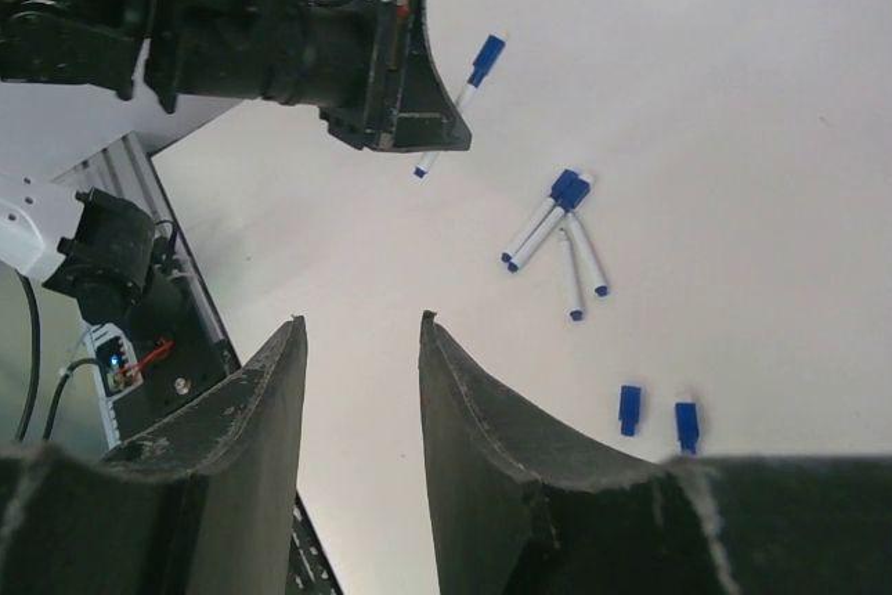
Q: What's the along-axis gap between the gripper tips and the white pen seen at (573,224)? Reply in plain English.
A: Along the gripper's pointing direction, the white pen seen at (573,224) lies ahead of the fingertips by 25.8 centimeters.
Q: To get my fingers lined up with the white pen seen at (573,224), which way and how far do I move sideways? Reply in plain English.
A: Laterally, the white pen seen at (573,224) lies away from the gripper tips by 17.4 centimeters to the right.
